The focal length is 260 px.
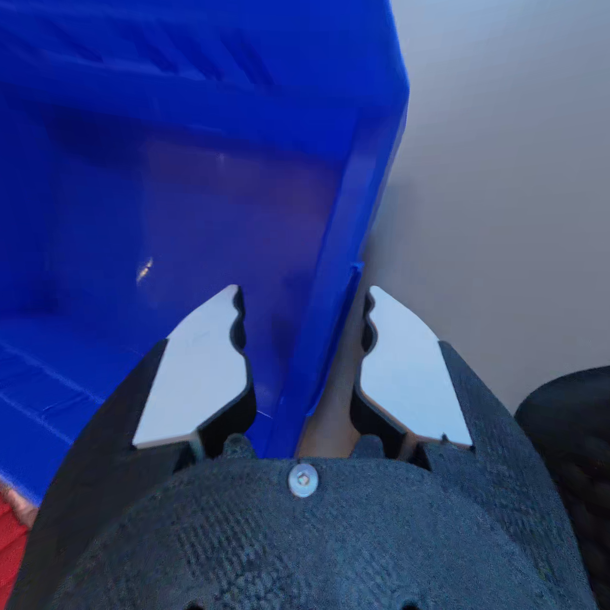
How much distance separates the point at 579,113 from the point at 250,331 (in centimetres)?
20.5

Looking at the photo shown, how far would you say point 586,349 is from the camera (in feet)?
0.415

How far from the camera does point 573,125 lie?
0.374 ft

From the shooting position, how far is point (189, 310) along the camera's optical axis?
20.0cm

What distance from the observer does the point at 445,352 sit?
0.086 m

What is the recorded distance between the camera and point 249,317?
0.184 metres

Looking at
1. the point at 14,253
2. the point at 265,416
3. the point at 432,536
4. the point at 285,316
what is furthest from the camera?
the point at 14,253

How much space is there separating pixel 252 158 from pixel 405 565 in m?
0.187

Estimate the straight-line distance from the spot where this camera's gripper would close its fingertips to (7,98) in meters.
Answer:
0.254

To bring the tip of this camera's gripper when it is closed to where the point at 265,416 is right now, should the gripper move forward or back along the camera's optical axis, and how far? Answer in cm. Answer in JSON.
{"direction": "forward", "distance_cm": 5.1}

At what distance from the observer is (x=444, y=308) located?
5.67 inches

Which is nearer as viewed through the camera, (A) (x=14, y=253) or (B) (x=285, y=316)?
(B) (x=285, y=316)

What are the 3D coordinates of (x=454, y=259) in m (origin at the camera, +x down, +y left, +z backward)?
(-0.025, -0.081, -0.138)

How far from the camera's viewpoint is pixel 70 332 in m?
0.234

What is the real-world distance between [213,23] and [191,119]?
0.088m

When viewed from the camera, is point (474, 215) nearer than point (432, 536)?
No

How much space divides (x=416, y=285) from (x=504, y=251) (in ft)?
0.144

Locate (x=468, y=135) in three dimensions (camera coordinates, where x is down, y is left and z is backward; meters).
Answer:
(-0.084, -0.081, -0.127)

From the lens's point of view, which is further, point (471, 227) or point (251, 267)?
point (251, 267)

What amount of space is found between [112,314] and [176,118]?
0.170 m

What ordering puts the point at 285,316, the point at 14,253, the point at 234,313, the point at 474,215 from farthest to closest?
the point at 14,253, the point at 285,316, the point at 474,215, the point at 234,313

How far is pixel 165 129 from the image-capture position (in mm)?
176

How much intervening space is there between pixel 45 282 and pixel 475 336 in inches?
14.33

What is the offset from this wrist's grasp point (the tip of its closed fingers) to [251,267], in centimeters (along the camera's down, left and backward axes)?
(-1.7, 3.7, -3.2)

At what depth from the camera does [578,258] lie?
121 millimetres

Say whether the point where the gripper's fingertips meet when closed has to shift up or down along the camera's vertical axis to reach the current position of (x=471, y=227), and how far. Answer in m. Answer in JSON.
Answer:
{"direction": "up", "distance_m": 0.032}

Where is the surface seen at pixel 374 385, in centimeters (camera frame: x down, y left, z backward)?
(2.3, -2.0, -7.4)
